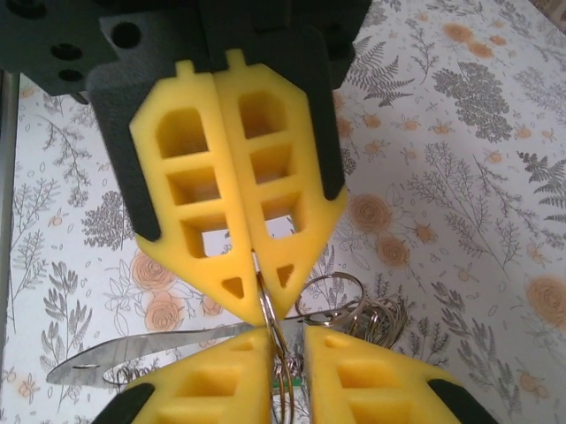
### Measure how far the silver key blade @ (x=99, y=356) and point (x=270, y=44) are from each other.
Around 26.2 cm, point to point.

### How much deeper does point (x=517, y=382) sit in the image than point (x=270, y=44)?
Point (x=517, y=382) sits 18.6 cm further back.

### Is the silver key blade @ (x=99, y=356) nearer to the point the photo was taken from than point (x=294, y=191)?
No

### When you look at this photo, can you tell me which of the two, point (x=72, y=57) or point (x=373, y=123), is positioned farther away from the camera that took it?
It's point (x=373, y=123).

### need distance point (x=340, y=284) to point (x=294, y=191)
Somewhere around 22.2 cm.

### Can you tell if point (x=494, y=269) is more than 50 cm away from the camera?
No

